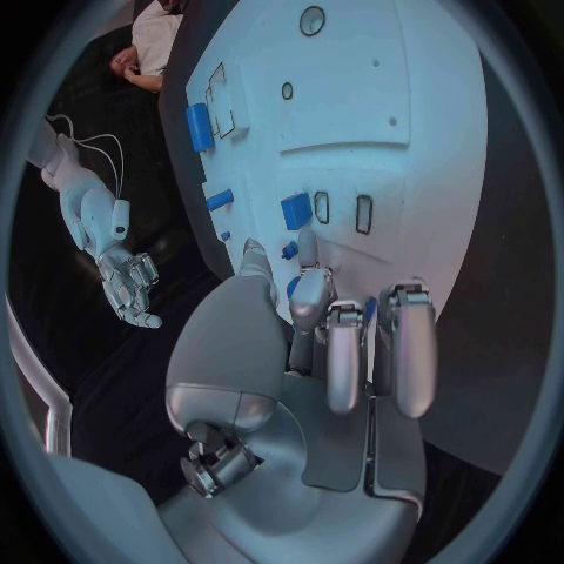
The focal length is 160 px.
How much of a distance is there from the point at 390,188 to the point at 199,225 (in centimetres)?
53.3

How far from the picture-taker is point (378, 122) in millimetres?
68

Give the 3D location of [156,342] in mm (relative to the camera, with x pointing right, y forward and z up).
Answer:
(-739, 720, -275)

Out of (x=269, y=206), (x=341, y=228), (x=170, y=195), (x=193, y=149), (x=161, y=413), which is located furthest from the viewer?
(x=170, y=195)

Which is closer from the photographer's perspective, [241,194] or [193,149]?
[241,194]

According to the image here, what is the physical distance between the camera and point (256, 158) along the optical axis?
16.3cm

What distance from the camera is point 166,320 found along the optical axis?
2.722ft

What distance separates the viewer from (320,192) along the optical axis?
0.122 meters

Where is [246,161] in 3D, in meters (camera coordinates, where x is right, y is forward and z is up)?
(-0.050, 0.177, 0.123)

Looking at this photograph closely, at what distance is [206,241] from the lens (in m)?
0.486

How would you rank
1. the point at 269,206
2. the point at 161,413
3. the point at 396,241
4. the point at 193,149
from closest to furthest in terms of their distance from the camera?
the point at 396,241, the point at 269,206, the point at 193,149, the point at 161,413

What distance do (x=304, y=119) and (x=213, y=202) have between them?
15.0 cm

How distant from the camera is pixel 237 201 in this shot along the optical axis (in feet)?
0.701

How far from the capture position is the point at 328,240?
0.142 meters

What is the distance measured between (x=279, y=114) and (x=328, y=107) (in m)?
0.049

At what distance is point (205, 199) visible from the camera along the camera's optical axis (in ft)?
1.102

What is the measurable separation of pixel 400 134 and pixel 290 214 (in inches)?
3.65

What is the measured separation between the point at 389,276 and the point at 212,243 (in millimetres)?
457

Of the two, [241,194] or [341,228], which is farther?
[241,194]

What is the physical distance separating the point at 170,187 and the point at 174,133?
0.560 metres

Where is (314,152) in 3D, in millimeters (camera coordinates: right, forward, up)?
(24, 115, 87)

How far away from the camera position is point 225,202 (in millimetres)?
208
